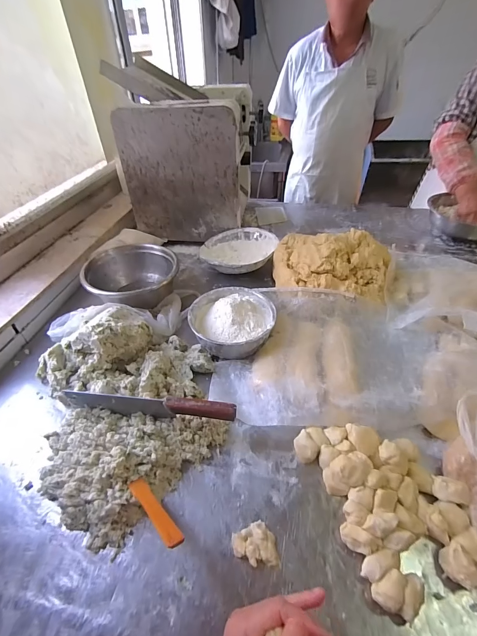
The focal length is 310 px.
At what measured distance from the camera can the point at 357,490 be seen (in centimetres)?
45.6

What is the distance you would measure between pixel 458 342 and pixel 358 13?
1247 mm

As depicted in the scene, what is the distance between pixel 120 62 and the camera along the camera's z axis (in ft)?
3.848

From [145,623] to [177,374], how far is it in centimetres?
36.9

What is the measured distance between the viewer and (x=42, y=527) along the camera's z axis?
0.444m

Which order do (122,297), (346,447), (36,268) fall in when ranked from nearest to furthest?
(346,447)
(122,297)
(36,268)

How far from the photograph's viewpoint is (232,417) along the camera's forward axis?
493 mm

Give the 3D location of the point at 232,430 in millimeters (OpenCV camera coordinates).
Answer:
(-13, 210, 561)

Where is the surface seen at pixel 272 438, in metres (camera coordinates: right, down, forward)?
(0.062, 0.222, 0.553)

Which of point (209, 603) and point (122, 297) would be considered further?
point (122, 297)

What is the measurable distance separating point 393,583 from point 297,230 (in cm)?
101.7

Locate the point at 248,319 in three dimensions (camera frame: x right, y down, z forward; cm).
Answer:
(2.2, 0.5, 67.8)

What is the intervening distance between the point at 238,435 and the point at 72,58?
3.943 feet

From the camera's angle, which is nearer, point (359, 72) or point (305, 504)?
point (305, 504)

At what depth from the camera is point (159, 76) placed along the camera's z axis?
1009 mm

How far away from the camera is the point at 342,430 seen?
0.524 meters

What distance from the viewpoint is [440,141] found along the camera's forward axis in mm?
1117

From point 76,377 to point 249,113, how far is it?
103.0 centimetres

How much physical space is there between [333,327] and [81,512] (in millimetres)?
581

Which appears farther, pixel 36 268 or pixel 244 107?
pixel 244 107

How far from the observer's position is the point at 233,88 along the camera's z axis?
3.454 ft

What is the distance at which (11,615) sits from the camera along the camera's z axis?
369 mm

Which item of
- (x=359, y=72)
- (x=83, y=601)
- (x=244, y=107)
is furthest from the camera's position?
(x=359, y=72)
